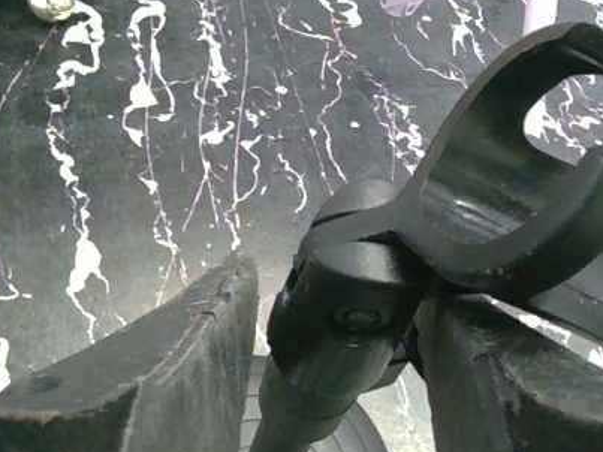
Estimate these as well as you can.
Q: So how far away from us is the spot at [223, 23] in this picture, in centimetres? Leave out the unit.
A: 40.9
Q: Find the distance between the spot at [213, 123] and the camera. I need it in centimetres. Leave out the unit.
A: 36.1
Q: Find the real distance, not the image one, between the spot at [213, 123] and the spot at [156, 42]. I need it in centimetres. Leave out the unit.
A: 7.1
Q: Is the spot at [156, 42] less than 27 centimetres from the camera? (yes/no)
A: No
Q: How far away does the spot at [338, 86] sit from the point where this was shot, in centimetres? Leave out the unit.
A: 39.4
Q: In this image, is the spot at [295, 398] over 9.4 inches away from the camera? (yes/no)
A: No
